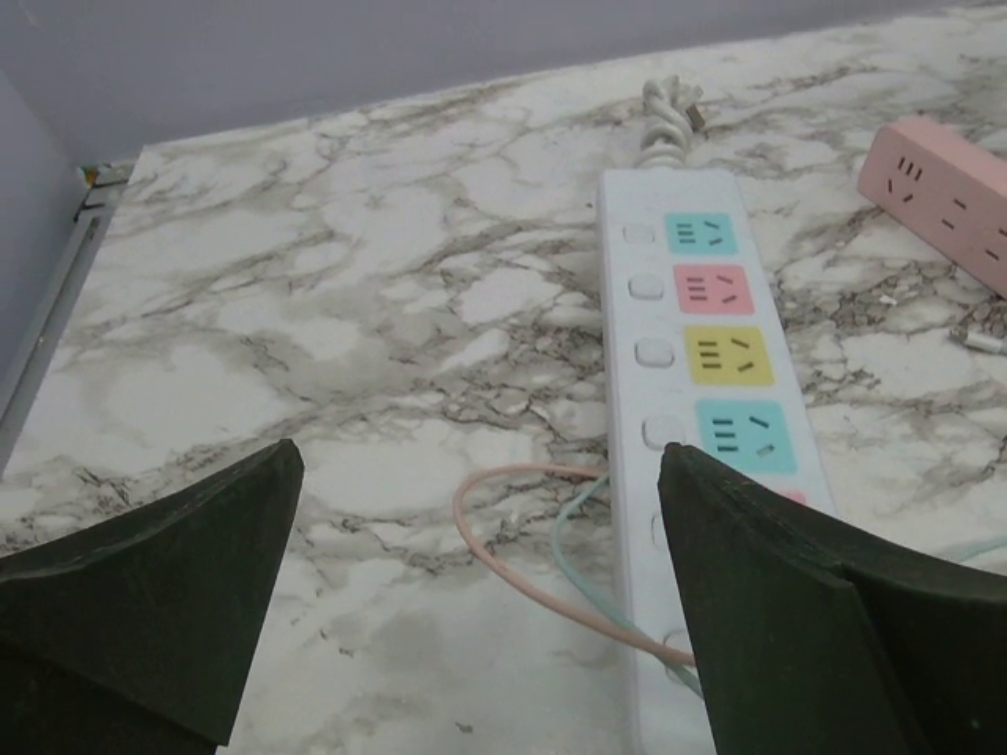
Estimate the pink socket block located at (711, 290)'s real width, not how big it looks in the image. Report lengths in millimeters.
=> For the pink socket block located at (711, 290), the width is 34 mm.
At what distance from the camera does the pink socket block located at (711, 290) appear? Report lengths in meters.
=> The camera sees the pink socket block located at (711, 290) at a depth of 0.290 m.
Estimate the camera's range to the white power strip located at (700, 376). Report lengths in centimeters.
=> The white power strip located at (700, 376) has a depth from the camera of 25.8 cm.
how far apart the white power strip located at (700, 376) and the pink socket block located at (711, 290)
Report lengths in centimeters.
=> Straight-line distance, the white power strip located at (700, 376) to the pink socket block located at (711, 290): 5.4 cm.
